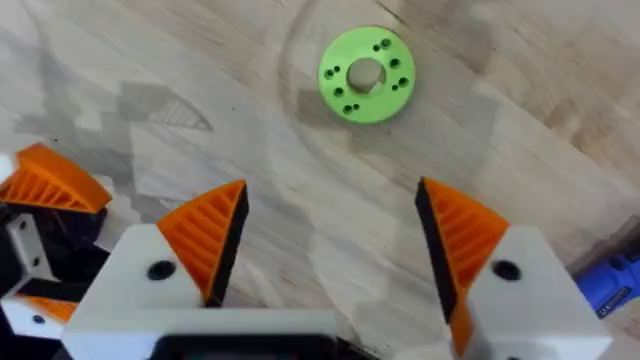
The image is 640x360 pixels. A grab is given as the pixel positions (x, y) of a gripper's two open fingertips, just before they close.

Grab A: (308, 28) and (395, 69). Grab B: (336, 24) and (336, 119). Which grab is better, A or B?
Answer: B

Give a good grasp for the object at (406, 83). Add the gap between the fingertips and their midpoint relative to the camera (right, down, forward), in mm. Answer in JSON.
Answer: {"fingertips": [[312, 73], [396, 23]], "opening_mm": 90, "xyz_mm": [26, -118, 344]}

